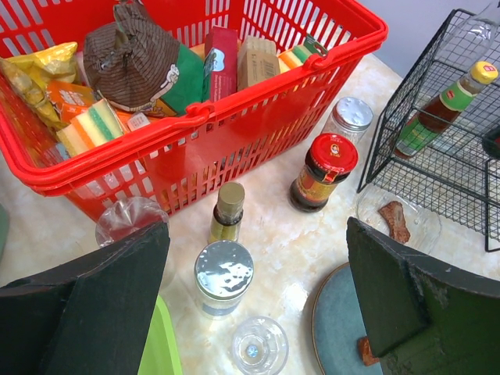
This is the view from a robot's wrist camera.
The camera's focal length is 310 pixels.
> Suppose wrapping paper unrolled sideways across the frame reached the red-lidded jar located at (x=332, y=154) first and the small bottle located at (x=228, y=210) second. Which edge, right or left, did it start at?
Right.
> Knock the small bottle located at (x=228, y=210) into the sauce bottle located at (x=434, y=117): which way does the sauce bottle located at (x=434, y=117) go on camera, right or left?
Right.
> If the arm must stay on the far side of the silver-lidded jar located at (x=224, y=263) from the sauce bottle located at (x=434, y=117), which side of the silver-lidded jar located at (x=224, y=263) should it be on, right or left?
Left.
> Approaching the red-lidded jar located at (x=332, y=154) to sweep it over to the silver-lidded jar located at (x=224, y=263): come at it from the right or left, in camera terms?
Right.
> A curtain is raised over the photo from its bottom edge. Which of the sauce bottle located at (x=434, y=117) or the small bottle located at (x=228, y=210) gets covered first?
The small bottle.
